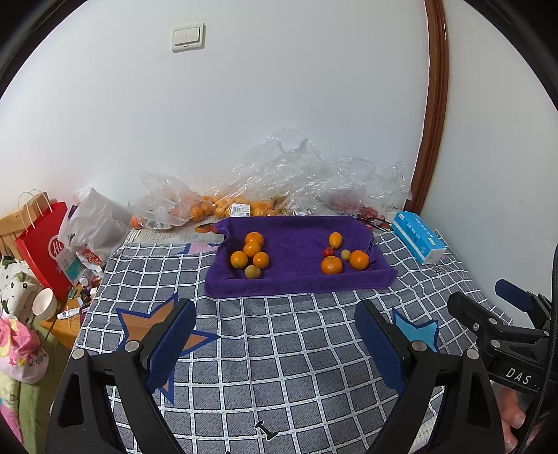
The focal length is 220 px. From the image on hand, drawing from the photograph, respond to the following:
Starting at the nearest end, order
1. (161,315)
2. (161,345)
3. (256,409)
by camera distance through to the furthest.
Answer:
(161,345) → (256,409) → (161,315)

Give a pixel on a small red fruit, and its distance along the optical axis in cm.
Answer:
(327, 251), 45.0 cm

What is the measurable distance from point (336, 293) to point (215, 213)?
0.38m

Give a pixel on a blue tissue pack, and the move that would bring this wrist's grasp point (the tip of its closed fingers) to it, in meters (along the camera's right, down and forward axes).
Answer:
(416, 238), offset (0.357, -0.047, 0.328)

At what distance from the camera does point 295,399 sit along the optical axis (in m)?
0.23

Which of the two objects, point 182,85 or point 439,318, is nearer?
point 439,318

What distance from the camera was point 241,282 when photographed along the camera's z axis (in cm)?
35.2

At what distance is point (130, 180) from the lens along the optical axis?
54.1 centimetres

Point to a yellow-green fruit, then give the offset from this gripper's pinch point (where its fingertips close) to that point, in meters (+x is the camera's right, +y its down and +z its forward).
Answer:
(251, 271), offset (-0.042, 0.018, 0.256)

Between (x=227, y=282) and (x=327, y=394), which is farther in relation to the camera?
(x=227, y=282)

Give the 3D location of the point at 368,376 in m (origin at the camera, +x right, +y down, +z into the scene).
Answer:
(0.135, 0.194, 0.247)

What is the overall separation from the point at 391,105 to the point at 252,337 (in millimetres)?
742

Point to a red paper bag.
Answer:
(45, 244)

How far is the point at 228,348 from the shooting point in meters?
0.28

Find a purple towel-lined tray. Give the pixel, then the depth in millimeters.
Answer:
(293, 281), 364 millimeters

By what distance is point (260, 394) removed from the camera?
0.747ft

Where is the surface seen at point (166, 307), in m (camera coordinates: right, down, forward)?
(-0.188, 0.111, 0.326)

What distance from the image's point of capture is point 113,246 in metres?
0.52

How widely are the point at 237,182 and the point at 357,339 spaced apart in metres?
0.46

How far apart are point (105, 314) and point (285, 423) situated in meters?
0.35

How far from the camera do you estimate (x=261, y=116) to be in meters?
0.51

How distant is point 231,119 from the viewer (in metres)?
0.50
